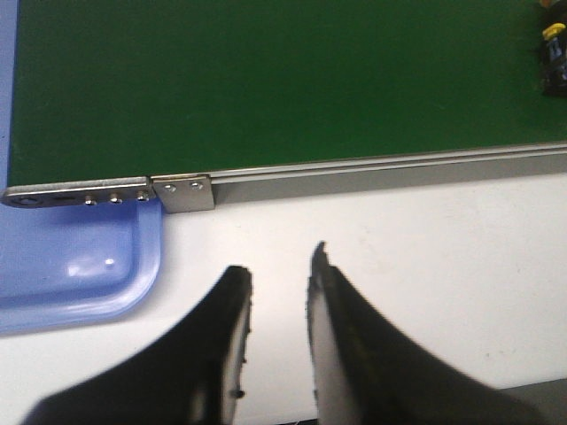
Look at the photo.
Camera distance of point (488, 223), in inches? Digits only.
13.6
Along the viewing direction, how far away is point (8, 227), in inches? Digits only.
11.7
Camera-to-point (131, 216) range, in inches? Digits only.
12.1
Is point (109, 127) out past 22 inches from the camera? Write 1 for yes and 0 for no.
0
